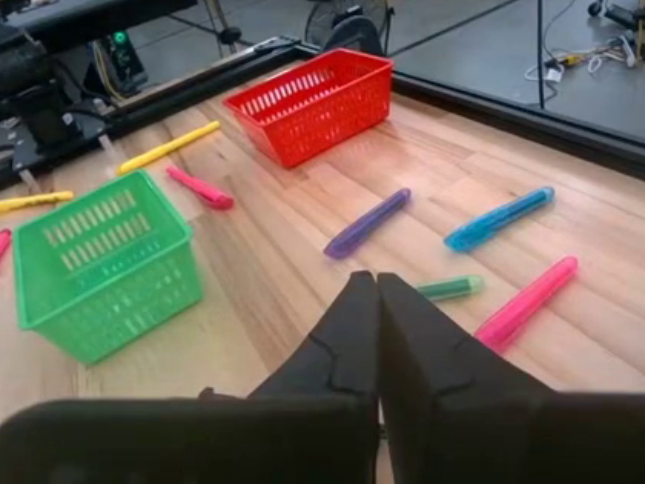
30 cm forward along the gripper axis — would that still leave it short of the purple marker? No.
